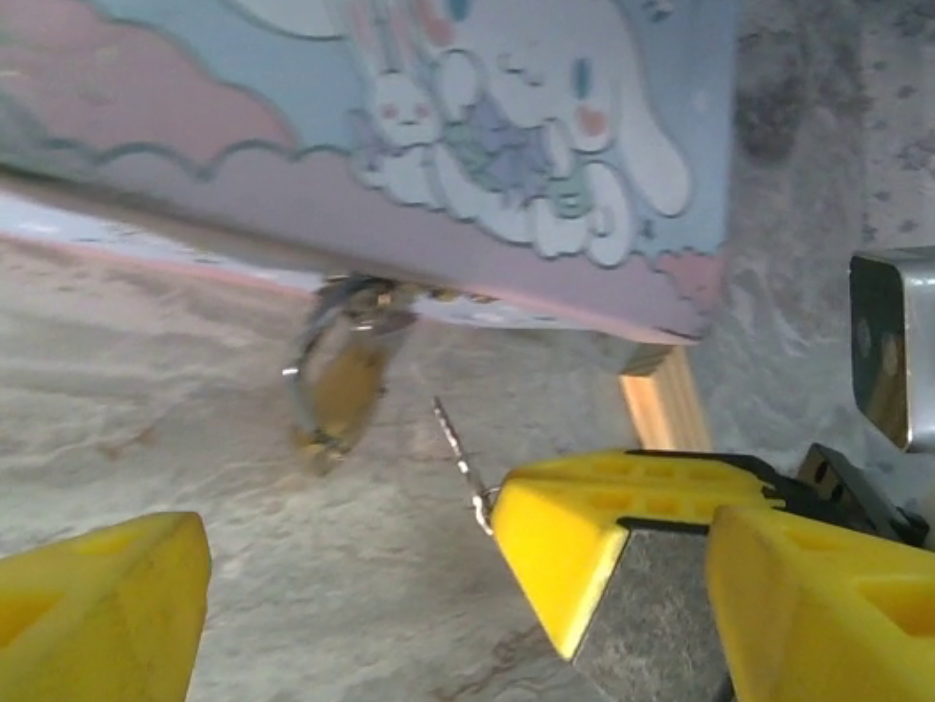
From the wrist camera view, how far is the padlock @ (338, 382) from the fingertips? No need to be exact. Reply in plain English.

0.07 metres.

Which one's closer to my fingers, the tin @ (400, 71) or the key @ (459, 454)? Reply in plain English.

That would be the tin.

